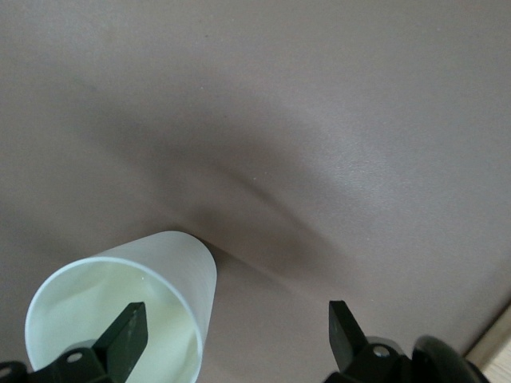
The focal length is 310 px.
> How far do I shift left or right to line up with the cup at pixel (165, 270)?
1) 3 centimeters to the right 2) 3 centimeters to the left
2)
